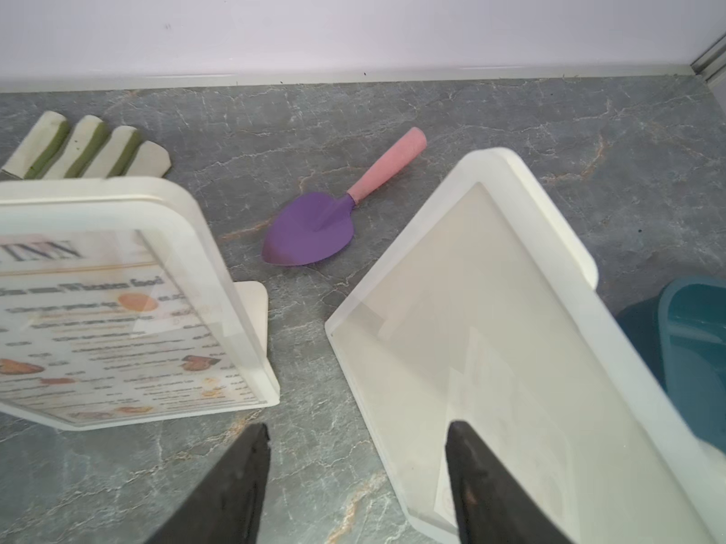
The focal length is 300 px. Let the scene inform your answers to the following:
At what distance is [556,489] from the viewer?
0.125m

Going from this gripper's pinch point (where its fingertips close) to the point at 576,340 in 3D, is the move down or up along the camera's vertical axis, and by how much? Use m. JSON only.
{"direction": "up", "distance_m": 0.028}

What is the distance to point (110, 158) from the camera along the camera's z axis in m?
0.310

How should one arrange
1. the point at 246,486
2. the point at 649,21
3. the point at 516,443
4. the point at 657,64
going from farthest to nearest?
the point at 657,64 > the point at 649,21 > the point at 516,443 > the point at 246,486

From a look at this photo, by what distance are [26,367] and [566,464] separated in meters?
0.251

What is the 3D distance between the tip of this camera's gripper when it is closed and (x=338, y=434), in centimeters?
19.3

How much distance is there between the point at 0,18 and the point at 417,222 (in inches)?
19.07

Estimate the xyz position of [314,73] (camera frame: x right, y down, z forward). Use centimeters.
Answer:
(-6.5, -24.7, 40.0)

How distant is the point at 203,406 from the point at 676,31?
765mm

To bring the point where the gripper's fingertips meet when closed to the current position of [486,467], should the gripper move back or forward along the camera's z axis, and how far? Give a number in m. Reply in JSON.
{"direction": "back", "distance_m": 0.020}

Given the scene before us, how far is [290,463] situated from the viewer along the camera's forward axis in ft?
0.842

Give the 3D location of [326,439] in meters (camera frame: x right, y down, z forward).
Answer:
(-0.032, 0.136, 0.266)

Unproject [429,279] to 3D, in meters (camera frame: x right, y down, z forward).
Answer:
(0.032, 0.004, 0.153)

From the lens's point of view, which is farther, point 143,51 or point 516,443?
point 143,51

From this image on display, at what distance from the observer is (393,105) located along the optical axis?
399mm

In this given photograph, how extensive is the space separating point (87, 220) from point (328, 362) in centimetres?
22.5

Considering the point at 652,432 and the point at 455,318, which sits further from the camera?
the point at 455,318

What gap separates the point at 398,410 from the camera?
0.217m

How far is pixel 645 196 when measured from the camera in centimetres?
40.5

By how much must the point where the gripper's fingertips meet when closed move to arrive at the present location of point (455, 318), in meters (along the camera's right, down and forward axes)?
(0.047, -0.029, 0.050)

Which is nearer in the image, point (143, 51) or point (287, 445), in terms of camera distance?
point (287, 445)

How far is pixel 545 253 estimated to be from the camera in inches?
4.12

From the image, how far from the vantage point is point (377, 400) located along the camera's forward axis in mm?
241

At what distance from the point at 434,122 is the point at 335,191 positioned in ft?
0.543

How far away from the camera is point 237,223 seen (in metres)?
0.318

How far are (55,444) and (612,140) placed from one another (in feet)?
2.258

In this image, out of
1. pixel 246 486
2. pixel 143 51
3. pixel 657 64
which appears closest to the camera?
pixel 246 486
